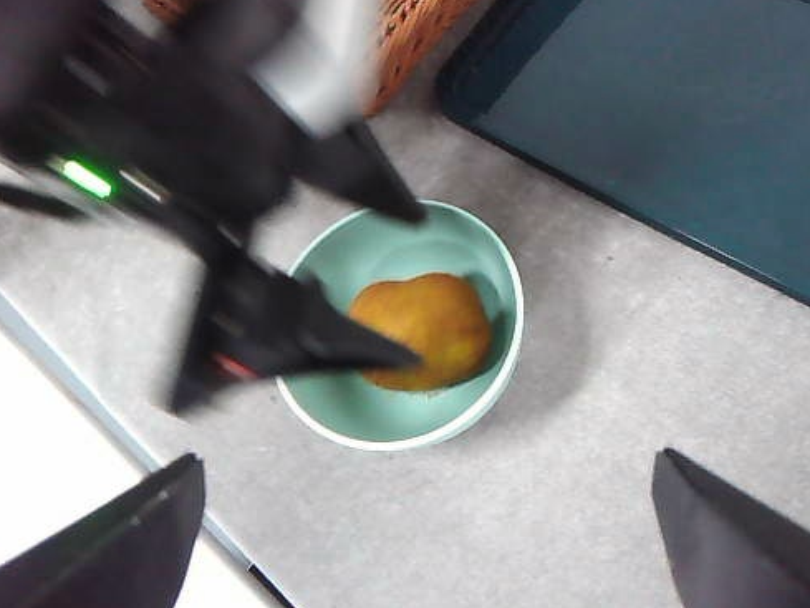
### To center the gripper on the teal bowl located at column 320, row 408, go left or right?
left

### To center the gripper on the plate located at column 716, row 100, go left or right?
right

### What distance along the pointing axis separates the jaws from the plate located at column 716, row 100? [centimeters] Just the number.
29.8

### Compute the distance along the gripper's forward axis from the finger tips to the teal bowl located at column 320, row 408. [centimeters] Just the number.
19.7

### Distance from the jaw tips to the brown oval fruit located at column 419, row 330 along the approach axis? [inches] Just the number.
7.9

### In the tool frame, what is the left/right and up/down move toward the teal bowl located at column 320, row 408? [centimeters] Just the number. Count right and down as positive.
(-5.0, 10.0)

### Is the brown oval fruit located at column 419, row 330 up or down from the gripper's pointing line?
down

